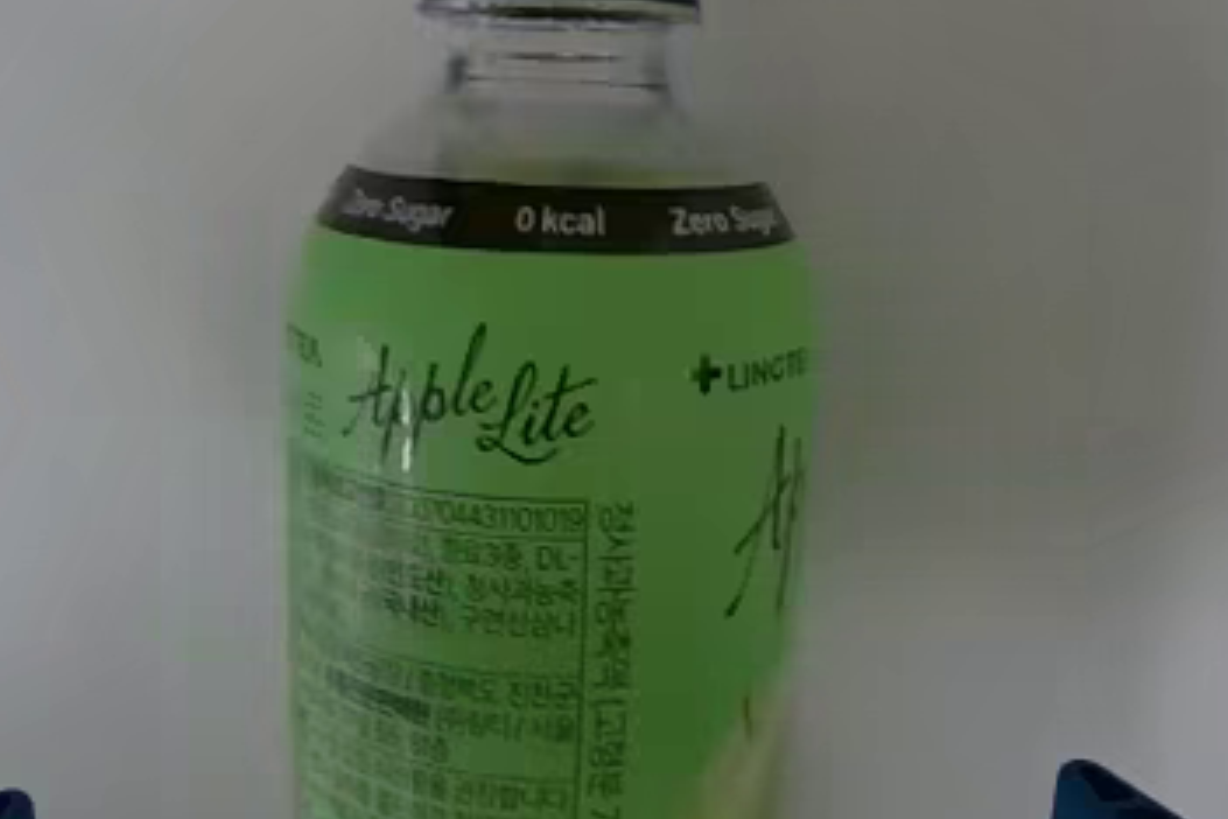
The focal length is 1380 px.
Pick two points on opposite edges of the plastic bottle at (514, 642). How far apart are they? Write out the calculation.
True span ≈ 5.8 cm
Opposite edges: (292, 642), (785, 642)
Apparent span = 785 - 292 = 493 px
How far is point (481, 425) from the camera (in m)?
0.138
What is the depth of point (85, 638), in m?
0.238
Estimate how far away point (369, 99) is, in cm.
20.1
